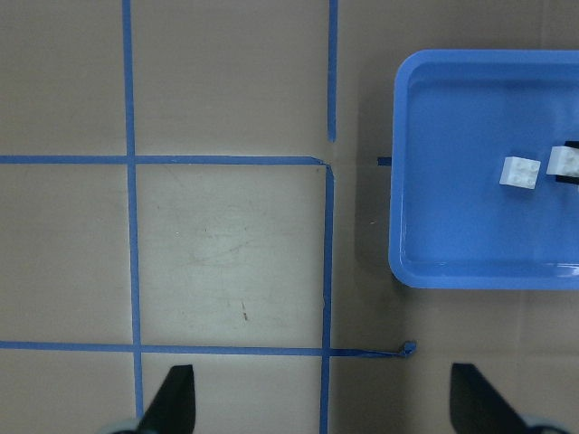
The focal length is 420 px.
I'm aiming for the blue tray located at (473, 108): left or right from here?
right
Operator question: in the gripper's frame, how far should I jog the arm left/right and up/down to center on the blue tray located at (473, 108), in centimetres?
right 19.6 centimetres, up 14.8 centimetres
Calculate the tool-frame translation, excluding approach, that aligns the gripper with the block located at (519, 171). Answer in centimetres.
right 24.4 centimetres, up 7.5 centimetres
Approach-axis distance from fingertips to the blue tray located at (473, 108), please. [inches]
13.7 inches
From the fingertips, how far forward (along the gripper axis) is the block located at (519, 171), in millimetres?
329 millimetres
